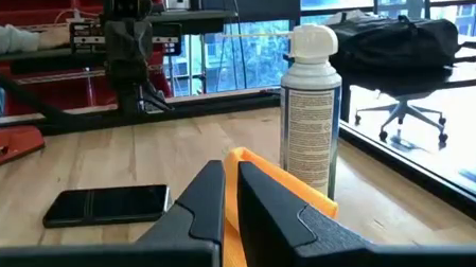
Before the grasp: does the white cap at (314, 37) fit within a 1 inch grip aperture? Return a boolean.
False
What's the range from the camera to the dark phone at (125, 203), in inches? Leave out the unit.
17.3
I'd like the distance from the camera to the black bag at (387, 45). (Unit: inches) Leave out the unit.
48.0
